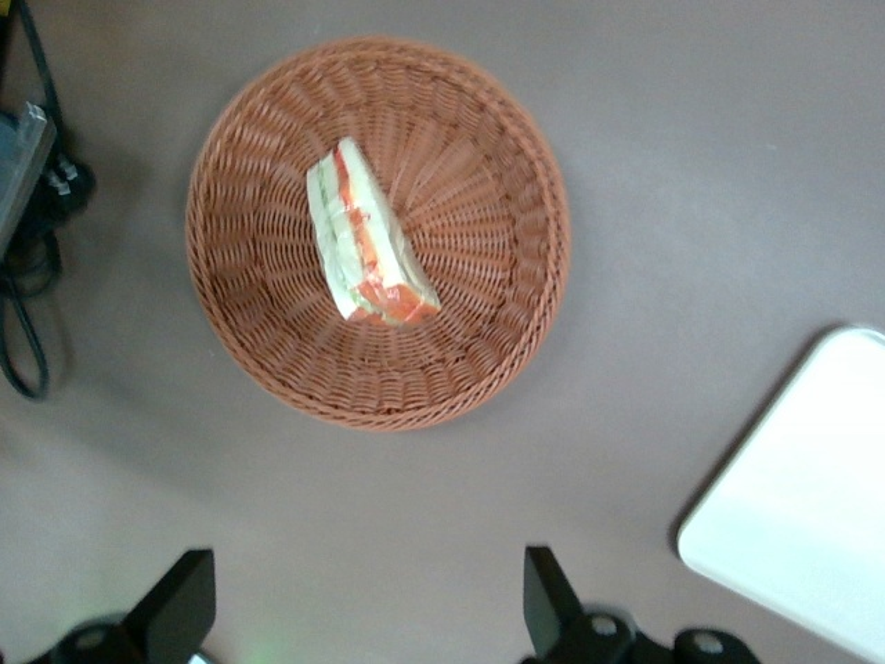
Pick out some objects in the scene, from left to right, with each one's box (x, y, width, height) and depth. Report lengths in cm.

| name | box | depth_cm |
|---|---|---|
| brown wicker basket | [187, 37, 383, 393] | 43.1 |
| wrapped sandwich | [307, 137, 133, 188] | 36.0 |
| white rectangular tray | [678, 328, 207, 335] | 49.9 |

